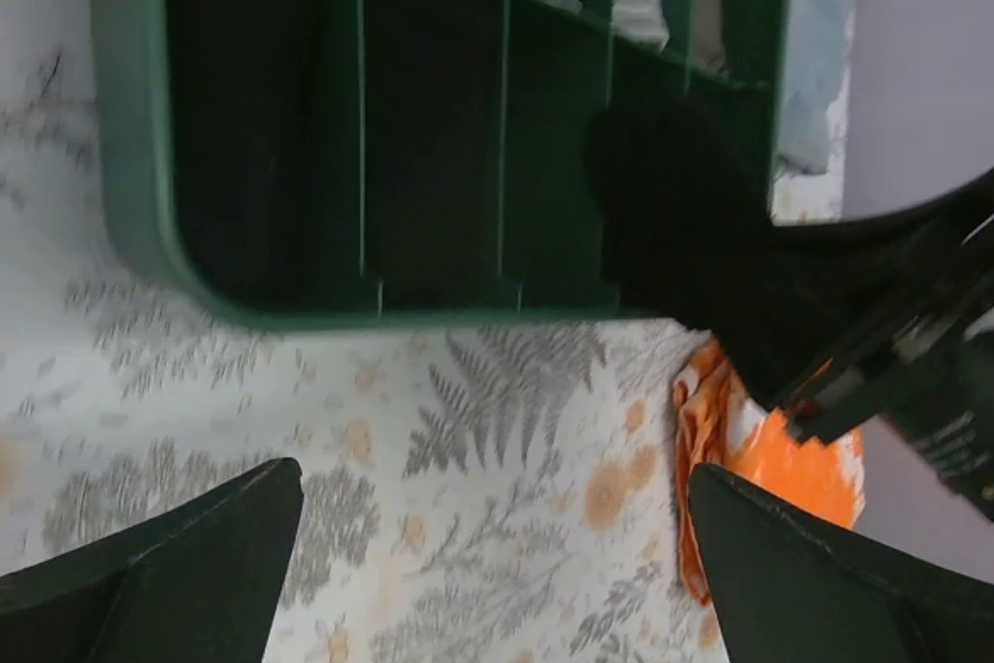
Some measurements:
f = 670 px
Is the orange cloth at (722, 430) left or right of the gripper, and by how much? Just about 15.3 cm to the right.
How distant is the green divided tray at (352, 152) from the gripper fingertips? The fingertips are 11.3 cm from the green divided tray at (352, 152).
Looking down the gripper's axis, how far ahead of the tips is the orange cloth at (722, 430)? Still 19.3 cm.
